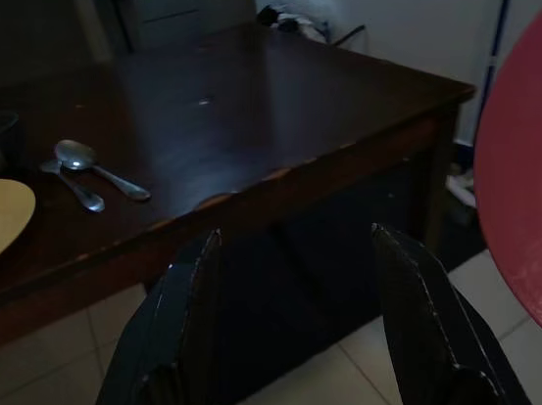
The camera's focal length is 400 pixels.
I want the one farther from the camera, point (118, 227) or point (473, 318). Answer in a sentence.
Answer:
Depth comparison of point (118, 227) and point (473, 318): the farther is point (118, 227).
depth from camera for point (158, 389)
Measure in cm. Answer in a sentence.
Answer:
The distance from the camera to point (158, 389) is 6.5 centimetres.
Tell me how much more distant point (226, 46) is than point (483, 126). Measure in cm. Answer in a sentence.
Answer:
The depth gap between point (483, 126) and the farther point (226, 46) is 67.2 centimetres.
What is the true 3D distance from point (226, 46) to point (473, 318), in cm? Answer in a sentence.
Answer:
A string stretched from point (226, 46) to point (473, 318) would measure 89.6 centimetres.
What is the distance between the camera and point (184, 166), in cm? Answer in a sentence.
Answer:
From where the picture was taken, point (184, 166) is about 44.6 centimetres away.
